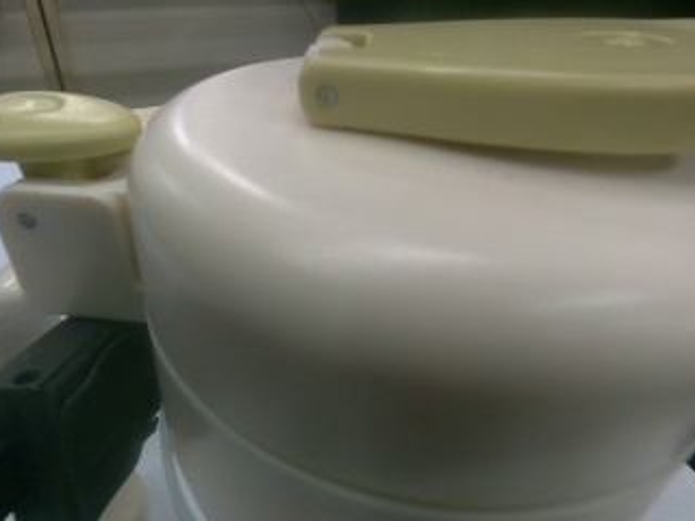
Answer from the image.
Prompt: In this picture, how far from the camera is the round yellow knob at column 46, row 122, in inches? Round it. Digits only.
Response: 2

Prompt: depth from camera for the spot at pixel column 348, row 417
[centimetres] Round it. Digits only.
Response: 4

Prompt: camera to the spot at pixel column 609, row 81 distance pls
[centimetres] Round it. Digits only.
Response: 5

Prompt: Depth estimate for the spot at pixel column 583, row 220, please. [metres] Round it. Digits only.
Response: 0.04

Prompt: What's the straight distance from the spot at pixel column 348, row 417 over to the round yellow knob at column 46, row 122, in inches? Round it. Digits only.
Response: 2

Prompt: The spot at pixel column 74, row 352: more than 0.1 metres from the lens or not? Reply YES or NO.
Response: NO

